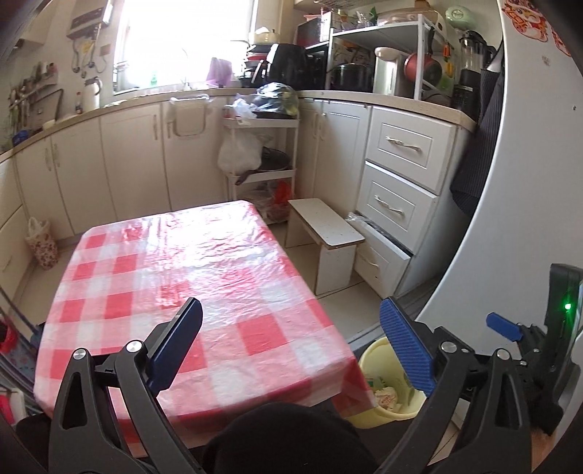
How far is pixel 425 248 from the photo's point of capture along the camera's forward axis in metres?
0.680

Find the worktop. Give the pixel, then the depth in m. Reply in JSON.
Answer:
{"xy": [190, 270], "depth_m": 0.378}

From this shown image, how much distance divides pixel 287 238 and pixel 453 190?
2.583 ft

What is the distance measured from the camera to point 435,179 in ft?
1.777

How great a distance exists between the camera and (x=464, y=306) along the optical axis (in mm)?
386

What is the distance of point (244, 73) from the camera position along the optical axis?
1353mm

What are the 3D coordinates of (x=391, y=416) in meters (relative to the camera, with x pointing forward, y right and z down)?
(0.300, 0.200, 0.351)

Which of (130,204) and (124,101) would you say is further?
(130,204)

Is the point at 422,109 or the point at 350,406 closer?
the point at 350,406

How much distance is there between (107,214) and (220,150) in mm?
811

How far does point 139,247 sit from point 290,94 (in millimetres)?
925

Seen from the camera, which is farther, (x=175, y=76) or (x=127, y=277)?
(x=175, y=76)

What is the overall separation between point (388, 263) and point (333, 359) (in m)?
0.577

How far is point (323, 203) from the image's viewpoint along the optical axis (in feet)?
3.421

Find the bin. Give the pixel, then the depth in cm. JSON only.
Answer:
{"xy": [379, 365], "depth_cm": 52.0}

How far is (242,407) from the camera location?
19.4 centimetres

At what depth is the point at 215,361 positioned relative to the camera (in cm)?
23.9

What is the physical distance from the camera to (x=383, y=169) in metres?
0.725

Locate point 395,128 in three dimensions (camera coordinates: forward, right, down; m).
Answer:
(0.622, 0.348, -0.357)
